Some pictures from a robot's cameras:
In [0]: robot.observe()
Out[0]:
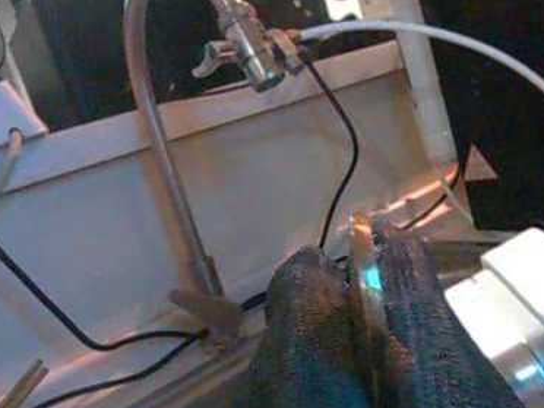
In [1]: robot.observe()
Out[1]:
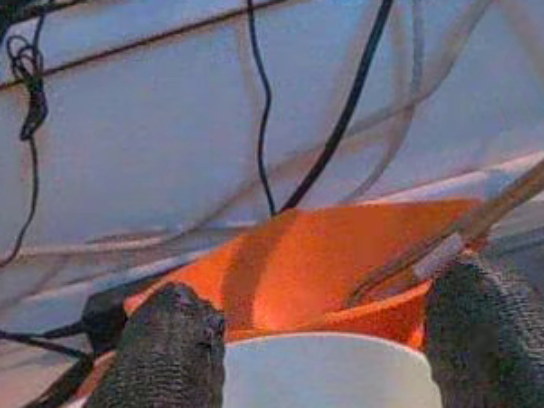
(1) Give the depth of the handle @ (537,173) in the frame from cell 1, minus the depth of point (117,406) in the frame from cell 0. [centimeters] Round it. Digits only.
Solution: -16
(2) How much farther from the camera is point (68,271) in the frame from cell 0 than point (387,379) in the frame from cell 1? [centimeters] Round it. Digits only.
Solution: 31
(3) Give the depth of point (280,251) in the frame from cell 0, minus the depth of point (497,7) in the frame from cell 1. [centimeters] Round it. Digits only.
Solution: 14
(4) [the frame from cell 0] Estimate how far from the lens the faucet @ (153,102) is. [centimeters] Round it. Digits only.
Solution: 53
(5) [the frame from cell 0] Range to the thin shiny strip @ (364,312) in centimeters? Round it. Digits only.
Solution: 7
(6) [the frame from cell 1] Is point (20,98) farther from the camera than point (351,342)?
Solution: yes
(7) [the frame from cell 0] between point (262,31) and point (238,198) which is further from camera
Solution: point (238,198)
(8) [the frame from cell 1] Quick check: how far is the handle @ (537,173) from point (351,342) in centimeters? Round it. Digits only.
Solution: 16
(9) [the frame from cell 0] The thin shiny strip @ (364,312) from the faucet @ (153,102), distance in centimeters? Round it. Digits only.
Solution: 48
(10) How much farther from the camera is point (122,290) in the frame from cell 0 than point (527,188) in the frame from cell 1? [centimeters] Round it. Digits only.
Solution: 21
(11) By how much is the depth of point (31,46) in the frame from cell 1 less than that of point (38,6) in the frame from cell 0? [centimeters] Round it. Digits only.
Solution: 10
